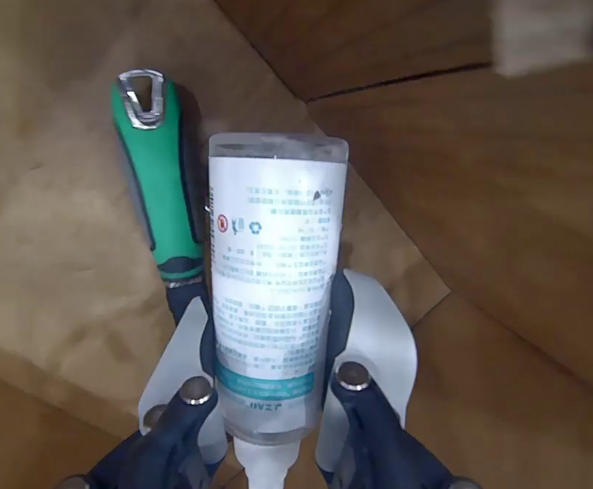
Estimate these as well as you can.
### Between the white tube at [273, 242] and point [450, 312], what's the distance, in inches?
Estimated: 6.3 inches.

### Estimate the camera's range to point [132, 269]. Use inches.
Maybe 8.0 inches.

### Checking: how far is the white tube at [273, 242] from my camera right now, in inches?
It's about 3.9 inches away.

